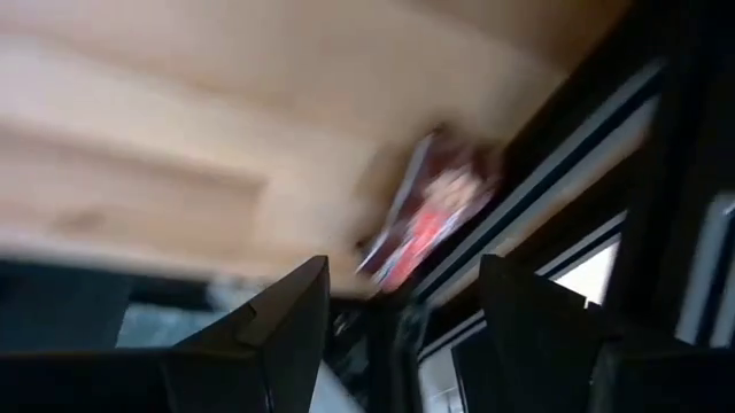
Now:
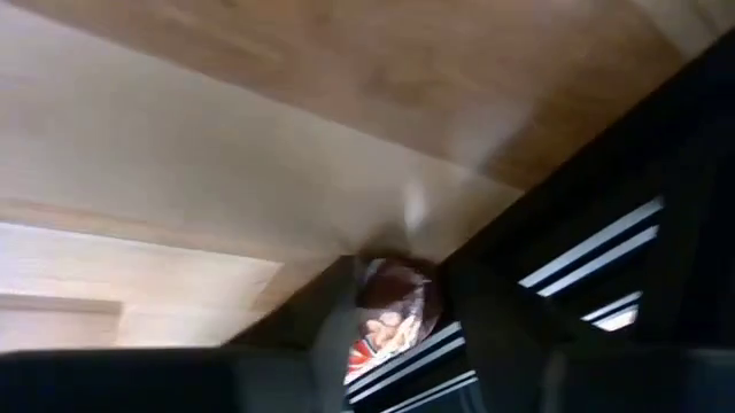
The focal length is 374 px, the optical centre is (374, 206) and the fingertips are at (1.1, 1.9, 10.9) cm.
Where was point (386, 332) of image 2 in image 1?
[451, 198]
